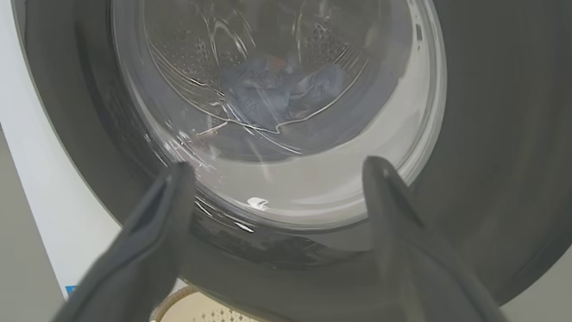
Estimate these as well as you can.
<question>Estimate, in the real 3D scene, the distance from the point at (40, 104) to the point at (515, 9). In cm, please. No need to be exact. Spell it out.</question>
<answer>Forty-two centimetres</answer>
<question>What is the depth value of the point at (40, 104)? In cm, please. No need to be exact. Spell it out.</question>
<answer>Forty-two centimetres</answer>
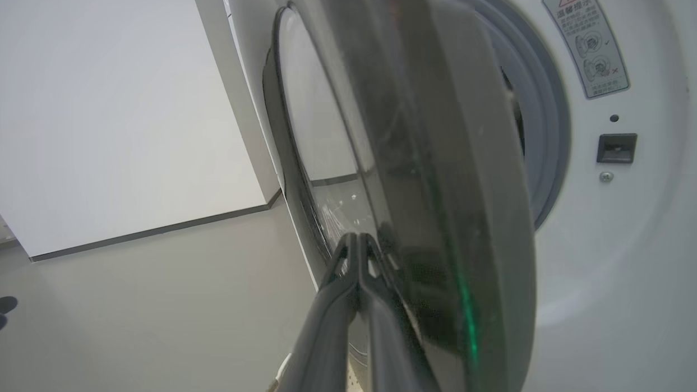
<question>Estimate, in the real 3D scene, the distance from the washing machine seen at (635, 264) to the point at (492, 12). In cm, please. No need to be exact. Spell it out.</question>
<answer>Twenty centimetres</answer>
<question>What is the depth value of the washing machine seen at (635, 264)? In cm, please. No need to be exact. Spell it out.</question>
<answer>Eighteen centimetres</answer>
